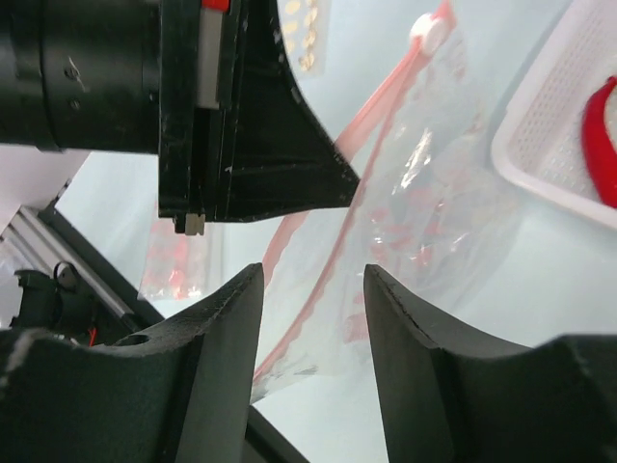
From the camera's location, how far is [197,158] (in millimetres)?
149

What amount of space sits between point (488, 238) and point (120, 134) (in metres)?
0.384

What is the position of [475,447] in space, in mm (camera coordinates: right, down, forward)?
(25, 33, 56)

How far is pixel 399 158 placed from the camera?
0.467m

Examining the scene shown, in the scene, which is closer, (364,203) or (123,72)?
(123,72)

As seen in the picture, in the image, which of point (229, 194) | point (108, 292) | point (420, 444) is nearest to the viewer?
point (420, 444)

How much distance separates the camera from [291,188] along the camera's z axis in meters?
0.181

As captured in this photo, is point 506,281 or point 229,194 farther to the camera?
point 506,281

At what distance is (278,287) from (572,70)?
39.9 centimetres

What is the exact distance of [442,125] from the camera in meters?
0.465

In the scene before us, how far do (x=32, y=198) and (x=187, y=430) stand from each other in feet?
2.819

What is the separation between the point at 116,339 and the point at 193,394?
0.562 meters

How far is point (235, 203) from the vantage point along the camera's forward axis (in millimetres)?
170

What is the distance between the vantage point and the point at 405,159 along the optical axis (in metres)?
0.466

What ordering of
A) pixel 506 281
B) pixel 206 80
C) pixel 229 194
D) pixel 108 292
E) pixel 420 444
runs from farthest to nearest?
pixel 108 292
pixel 506 281
pixel 229 194
pixel 206 80
pixel 420 444

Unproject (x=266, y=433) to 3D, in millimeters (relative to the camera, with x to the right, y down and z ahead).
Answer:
(-51, 237, 433)

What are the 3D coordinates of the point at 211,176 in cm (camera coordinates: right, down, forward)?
(-3.9, -2.1, 14.8)

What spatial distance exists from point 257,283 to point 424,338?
70mm

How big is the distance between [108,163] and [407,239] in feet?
1.784

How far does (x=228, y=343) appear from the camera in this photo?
95 millimetres

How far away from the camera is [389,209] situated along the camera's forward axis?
1.506 feet

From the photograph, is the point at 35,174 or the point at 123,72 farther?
the point at 35,174

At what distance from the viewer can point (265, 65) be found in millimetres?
142
